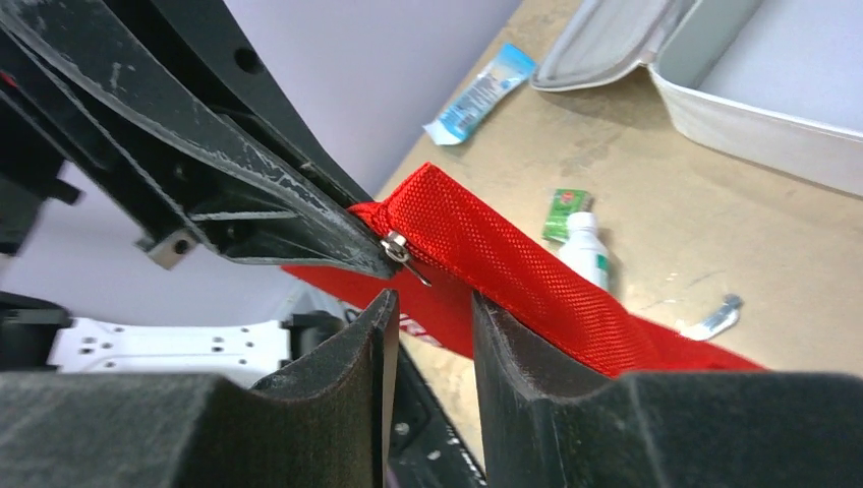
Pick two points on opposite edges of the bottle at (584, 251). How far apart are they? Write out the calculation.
True span ≈ 4.3 cm
Opposite edges: (559, 251), (607, 251)
Span in the image = 607 - 559 = 48 px
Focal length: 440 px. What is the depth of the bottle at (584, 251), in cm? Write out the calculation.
Distance = focal length × true span / span in the image = 440 × 4.3 / 48 = 39.4 cm
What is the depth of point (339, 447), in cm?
6.2
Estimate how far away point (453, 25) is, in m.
0.666
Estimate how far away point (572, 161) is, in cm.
50.4
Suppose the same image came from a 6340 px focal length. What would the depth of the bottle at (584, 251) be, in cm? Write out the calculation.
Distance = focal length × true span / span in the image = 6340 × 4.3 / 48 = 568.0 cm
